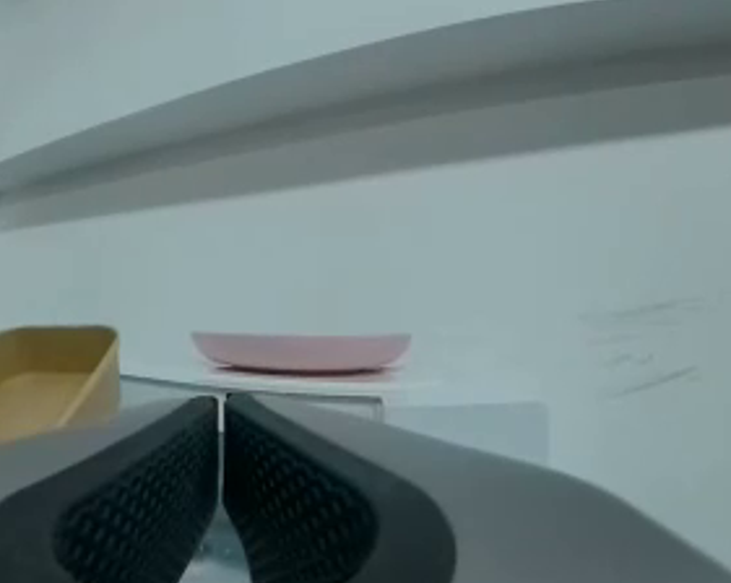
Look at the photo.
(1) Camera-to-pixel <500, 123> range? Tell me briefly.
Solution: Depth: 68.5 centimetres.
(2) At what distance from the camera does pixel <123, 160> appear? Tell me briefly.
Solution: Around 83.3 centimetres.
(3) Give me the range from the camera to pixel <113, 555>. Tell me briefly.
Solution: About 5.8 centimetres from the camera.
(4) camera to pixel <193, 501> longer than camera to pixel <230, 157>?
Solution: no
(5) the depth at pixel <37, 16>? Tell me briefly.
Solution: 81.6 centimetres from the camera.
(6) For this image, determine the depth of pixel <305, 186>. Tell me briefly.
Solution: Roughly 73.6 centimetres from the viewpoint.
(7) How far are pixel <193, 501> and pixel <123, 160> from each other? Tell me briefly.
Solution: Somewhere around 101.0 centimetres.
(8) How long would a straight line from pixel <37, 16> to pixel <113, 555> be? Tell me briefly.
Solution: Close to 163.5 centimetres.
